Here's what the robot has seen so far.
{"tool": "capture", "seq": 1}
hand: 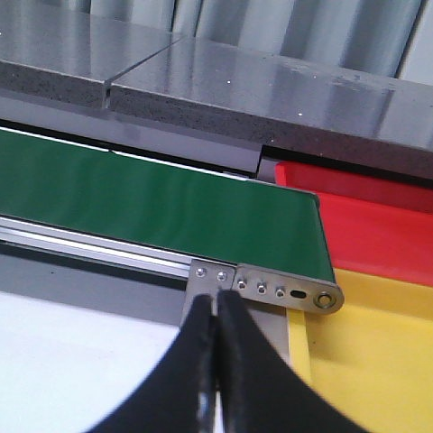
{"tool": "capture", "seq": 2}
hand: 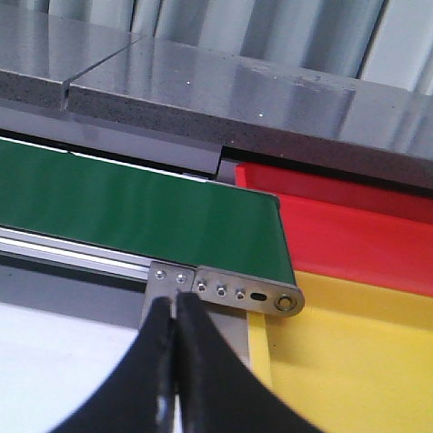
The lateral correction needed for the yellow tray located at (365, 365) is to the right.
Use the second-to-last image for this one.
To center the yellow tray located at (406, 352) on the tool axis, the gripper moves 16cm to the right and 17cm down.
